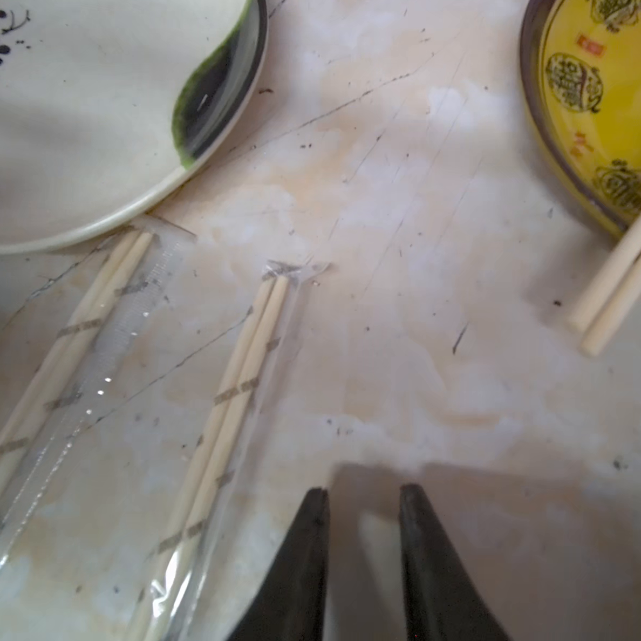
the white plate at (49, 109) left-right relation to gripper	Left.
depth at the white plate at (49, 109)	15.0 centimeters.
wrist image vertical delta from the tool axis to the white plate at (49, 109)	Up 9.1 centimeters.
